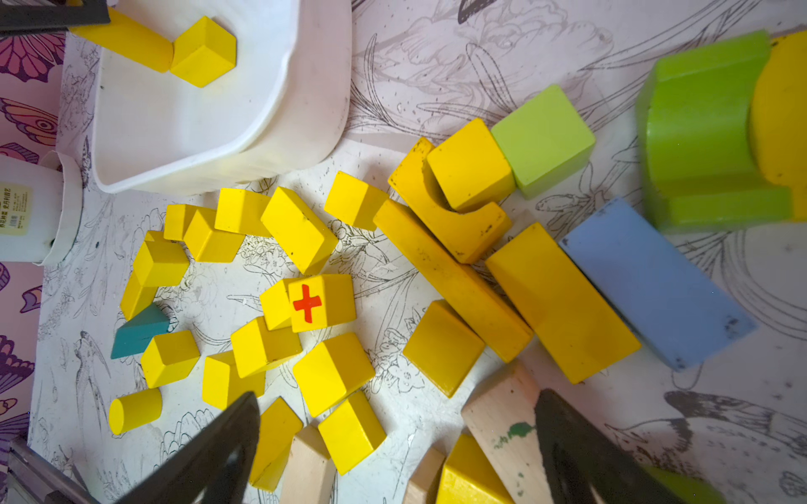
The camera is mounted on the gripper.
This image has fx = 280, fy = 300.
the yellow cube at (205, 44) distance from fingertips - 304 mm
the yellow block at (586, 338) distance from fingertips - 83 mm
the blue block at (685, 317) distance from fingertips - 110 mm
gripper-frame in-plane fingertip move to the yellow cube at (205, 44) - left 164 mm and up 124 mm
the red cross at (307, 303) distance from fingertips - 94 mm
